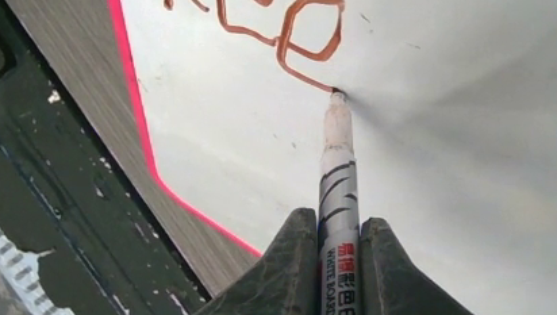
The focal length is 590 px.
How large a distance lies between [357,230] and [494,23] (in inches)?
2.17

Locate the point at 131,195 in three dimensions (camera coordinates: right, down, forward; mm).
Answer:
(-97, 26, 410)

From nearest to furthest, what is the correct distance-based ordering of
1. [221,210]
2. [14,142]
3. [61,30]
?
1. [221,210]
2. [61,30]
3. [14,142]

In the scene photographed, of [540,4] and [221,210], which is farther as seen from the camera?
[221,210]

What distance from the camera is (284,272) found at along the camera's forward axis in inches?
4.05

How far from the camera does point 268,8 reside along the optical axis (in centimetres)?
16.6

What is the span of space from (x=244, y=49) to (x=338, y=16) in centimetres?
4.7

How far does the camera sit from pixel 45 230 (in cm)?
43.5

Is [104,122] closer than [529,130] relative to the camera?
No

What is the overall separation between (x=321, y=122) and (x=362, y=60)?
0.130ft

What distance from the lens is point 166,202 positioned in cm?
40.3

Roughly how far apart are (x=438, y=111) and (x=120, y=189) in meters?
0.299

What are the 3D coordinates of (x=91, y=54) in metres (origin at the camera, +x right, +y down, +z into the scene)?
(-0.120, -0.067, 0.397)

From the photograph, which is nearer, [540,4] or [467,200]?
[540,4]

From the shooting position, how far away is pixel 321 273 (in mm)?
122

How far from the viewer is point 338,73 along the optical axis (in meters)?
0.169

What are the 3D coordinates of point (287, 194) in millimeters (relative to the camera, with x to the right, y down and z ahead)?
(5, 16, 257)

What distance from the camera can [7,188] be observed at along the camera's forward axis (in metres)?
0.438

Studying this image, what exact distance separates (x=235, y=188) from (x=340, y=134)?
5.37 inches

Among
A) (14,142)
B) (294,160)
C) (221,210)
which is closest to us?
(294,160)

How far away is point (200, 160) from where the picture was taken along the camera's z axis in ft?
0.933

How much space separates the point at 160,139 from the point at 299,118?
0.118 meters

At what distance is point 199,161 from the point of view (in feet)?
0.945
